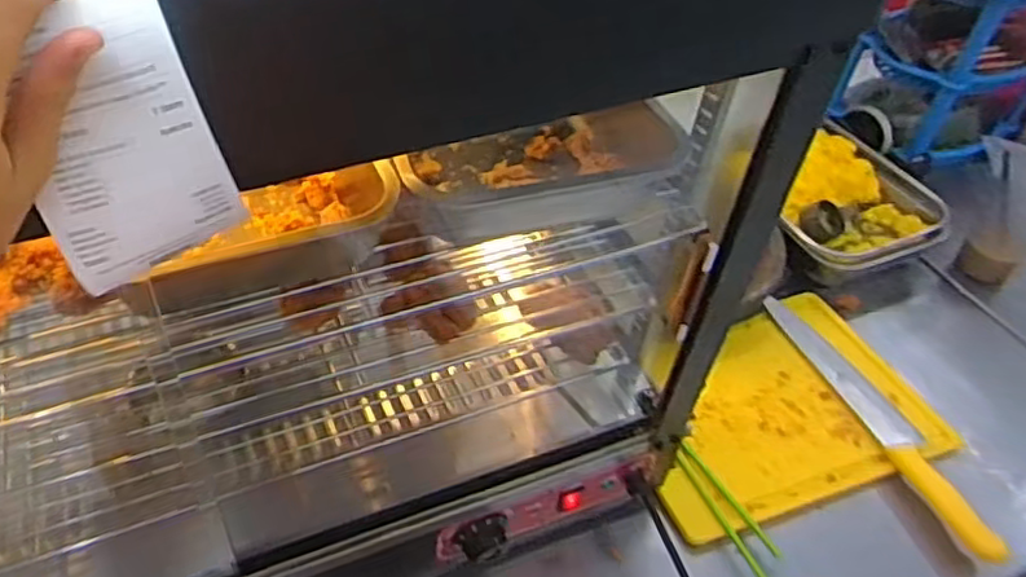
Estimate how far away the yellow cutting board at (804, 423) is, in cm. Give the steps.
Opposite edges: (658, 492), (921, 393)
Real size ~ 30.8 cm
Size in pixels = sqrt((921 - 658)**2 + (492 - 393)**2) = 281 px
Focal length ~ 790 px
Distance = focal length * real size / size in pixels = 790 * 30.8 / 281 = 86.6 cm
